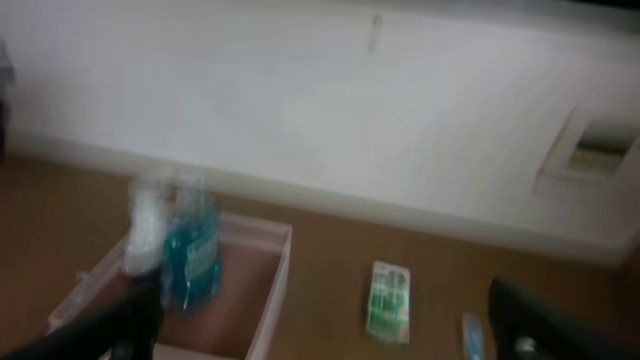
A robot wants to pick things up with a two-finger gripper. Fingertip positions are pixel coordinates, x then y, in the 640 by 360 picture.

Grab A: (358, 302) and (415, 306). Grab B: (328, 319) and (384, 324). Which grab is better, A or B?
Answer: A

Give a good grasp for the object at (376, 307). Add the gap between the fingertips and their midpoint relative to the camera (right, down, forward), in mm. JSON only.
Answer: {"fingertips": [[361, 297], [413, 309]], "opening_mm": 75, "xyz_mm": [100, 179, 465]}

